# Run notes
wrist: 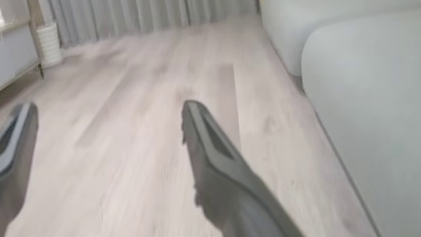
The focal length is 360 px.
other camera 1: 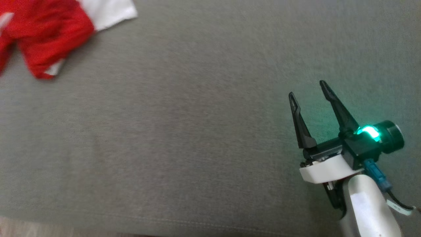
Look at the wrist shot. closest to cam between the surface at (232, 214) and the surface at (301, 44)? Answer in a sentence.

Between the surface at (232, 214) and the surface at (301, 44), the one more in the foreground is the surface at (232, 214).

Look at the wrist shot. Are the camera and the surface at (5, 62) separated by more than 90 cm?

Yes

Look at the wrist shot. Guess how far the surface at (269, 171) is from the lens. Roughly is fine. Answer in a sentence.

The camera is separated from the surface at (269, 171) by 128 cm.

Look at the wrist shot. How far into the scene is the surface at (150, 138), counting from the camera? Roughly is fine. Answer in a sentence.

In camera coordinates, the surface at (150, 138) has a depth of 158 cm.

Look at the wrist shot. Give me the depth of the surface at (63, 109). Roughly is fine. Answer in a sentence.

By my estimate, the surface at (63, 109) is 202 cm from the camera.

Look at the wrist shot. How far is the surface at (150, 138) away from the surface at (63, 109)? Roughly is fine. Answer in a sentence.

As the crow flies, the surface at (150, 138) to the surface at (63, 109) is 75 cm.

